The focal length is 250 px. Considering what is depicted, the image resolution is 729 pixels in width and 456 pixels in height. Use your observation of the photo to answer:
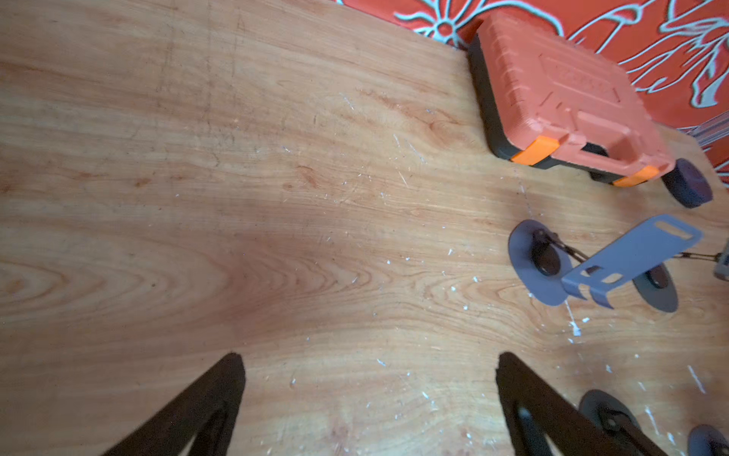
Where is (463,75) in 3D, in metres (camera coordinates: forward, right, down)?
(0.358, 0.132, -0.191)

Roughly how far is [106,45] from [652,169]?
1.999ft

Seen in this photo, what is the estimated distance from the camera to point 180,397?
0.072 metres

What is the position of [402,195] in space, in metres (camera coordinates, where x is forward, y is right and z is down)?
(0.247, 0.032, -0.023)

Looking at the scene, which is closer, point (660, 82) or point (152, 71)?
point (152, 71)

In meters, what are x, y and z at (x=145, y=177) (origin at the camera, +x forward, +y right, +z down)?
(0.180, -0.158, -0.029)

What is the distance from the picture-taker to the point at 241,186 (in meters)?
0.200

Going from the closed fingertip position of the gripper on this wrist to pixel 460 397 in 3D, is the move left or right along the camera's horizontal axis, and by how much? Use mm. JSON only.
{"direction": "right", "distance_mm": 70}

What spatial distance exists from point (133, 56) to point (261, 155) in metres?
0.130

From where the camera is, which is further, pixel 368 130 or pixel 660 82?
pixel 660 82

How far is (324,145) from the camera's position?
24.0cm

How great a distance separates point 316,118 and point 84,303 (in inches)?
8.06

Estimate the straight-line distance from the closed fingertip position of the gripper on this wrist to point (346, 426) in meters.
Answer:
0.102

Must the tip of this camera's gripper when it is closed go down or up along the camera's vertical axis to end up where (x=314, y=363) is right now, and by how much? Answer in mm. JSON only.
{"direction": "down", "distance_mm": 39}

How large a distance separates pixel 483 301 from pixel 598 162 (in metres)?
0.241

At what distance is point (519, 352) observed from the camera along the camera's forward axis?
0.737ft

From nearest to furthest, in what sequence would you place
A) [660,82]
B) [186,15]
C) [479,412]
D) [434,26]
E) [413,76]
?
[479,412], [186,15], [413,76], [434,26], [660,82]

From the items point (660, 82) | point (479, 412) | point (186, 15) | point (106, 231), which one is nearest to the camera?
point (106, 231)

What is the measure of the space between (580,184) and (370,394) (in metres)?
0.375

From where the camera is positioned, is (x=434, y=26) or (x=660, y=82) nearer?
(x=434, y=26)

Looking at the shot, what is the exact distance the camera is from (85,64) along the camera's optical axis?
0.196m

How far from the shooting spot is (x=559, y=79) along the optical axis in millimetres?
320

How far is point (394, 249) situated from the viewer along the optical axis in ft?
0.731

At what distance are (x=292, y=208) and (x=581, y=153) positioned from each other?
0.337m

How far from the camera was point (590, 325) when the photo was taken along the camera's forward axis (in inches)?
10.34

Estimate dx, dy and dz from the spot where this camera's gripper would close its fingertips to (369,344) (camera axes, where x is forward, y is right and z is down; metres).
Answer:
(0.092, 0.000, 0.035)

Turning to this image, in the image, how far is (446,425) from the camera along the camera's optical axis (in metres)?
0.184
